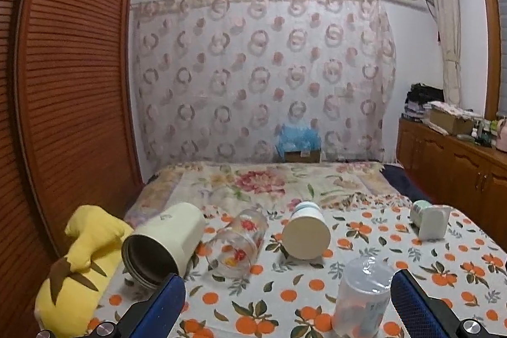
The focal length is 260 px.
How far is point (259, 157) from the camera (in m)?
2.270
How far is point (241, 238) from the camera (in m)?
0.328
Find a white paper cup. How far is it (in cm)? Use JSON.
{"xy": [306, 235], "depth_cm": 36.3}
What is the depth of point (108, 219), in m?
0.529
